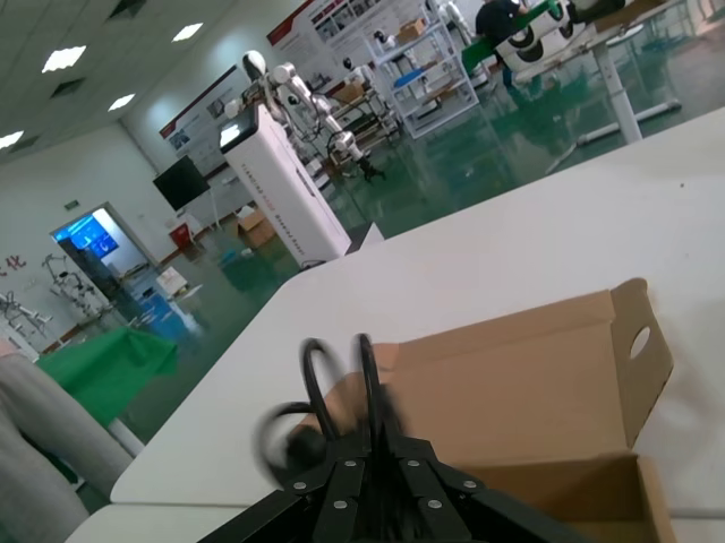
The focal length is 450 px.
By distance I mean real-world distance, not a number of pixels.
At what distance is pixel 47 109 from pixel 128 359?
245.50 inches

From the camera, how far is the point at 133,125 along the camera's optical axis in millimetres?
6824

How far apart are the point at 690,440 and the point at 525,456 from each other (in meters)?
0.10

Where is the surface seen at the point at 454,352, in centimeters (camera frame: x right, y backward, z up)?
(9.3, -46.0, -8.2)

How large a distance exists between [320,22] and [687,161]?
6734 mm

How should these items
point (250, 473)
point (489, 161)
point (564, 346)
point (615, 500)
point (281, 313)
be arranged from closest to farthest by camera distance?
point (615, 500)
point (564, 346)
point (250, 473)
point (281, 313)
point (489, 161)

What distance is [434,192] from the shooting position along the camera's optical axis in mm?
3526

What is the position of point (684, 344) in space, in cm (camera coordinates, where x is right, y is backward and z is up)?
(23.9, -32.8, -5.3)

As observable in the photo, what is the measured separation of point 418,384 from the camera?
43.6 cm

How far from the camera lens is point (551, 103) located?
3.90m

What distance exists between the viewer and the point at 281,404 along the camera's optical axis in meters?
0.58

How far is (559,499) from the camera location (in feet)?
0.87

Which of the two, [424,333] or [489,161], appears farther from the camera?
[489,161]

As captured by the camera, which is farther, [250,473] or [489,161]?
[489,161]

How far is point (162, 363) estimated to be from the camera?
1858mm

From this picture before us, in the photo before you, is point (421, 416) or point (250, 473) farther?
point (250, 473)

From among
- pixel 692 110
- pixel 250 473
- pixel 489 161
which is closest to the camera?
pixel 250 473

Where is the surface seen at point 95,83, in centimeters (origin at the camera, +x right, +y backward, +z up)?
(-382.0, -623.6, 271.4)

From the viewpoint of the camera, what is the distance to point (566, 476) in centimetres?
25.8

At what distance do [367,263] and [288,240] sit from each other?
1.60 meters

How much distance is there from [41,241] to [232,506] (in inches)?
276.12

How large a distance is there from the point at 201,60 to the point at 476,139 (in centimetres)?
460.6

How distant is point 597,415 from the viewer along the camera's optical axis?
10.90 inches
